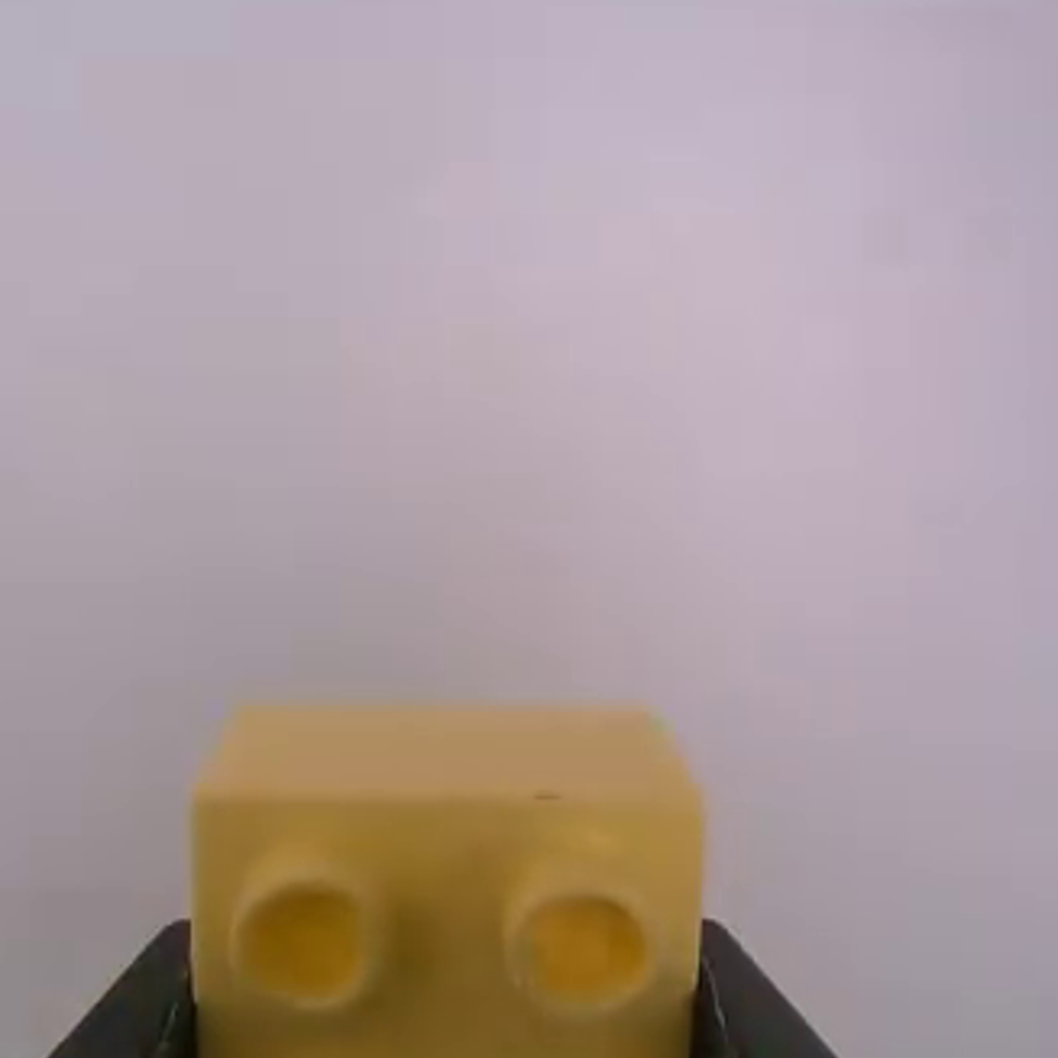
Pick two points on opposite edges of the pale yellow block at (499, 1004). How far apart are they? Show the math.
Physical span ≈ 3.1 cm
Endpoints: (198, 1004), (690, 1004)
Span in pixels = 690 - 198 = 492 px
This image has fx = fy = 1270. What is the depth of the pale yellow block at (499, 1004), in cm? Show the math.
Distance from the camera = focal length * physical span / span in pixels = 1270 * 3.1 / 492 = 8.0 cm
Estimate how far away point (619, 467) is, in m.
0.184
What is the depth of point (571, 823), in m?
0.078
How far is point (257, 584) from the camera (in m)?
0.189
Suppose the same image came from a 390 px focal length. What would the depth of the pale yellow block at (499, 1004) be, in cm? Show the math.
Distance from the camera = focal length * physical span / span in pixels = 390 * 3.1 / 492 = 2.5 cm
